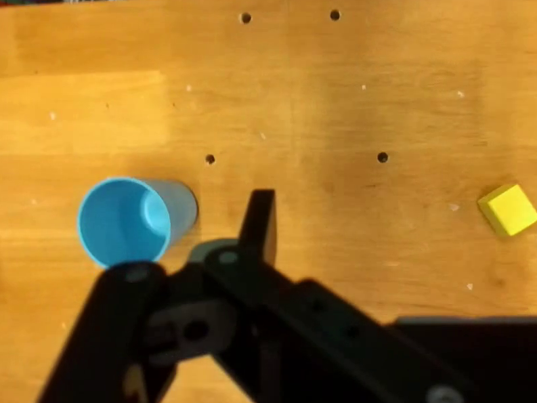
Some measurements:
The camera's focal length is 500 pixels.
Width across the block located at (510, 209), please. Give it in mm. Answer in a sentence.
In reality, the block located at (510, 209) is 39 millimeters wide.
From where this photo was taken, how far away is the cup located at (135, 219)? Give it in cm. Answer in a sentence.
From where the picture was taken, the cup located at (135, 219) is about 48.9 centimeters away.
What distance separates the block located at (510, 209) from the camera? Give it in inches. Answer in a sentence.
The range from the camera to the block located at (510, 209) is 16.9 inches.
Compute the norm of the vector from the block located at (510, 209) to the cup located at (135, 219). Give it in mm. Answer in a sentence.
As the crow flies, the block located at (510, 209) to the cup located at (135, 219) is 352 millimeters.
